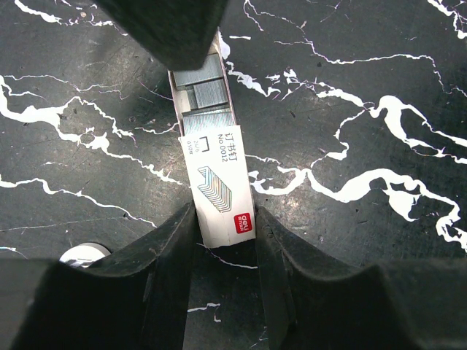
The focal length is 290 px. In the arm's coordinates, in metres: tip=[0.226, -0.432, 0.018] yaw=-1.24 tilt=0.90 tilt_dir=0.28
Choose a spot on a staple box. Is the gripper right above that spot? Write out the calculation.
Staple box: pixel (220, 183)
Going straight down, the gripper lands at: (224, 213)
Gap right in the picture ≈ -0.003 m
Gap up in the picture ≈ 0.016 m
Picture right, in the arm's axes = (cos(yaw), sin(yaw)) = (cos(-1.24), sin(-1.24)) = (0.325, -0.946)
Picture up, in the arm's axes = (-sin(yaw), cos(yaw)) = (0.946, 0.325)
Move = gap right × picture right + gap up × picture up = -0.003 × (0.325, -0.946) + 0.016 × (0.946, 0.325) = (0.014, 0.008) m
New position = tip + move = (0.226, -0.432) + (0.014, 0.008) = (0.240, -0.424) m
Length of the move = √(0.014² + 0.008²) = 0.016 m
Lined up (within 0.02 m)? 0.016 < 0.02, so yes
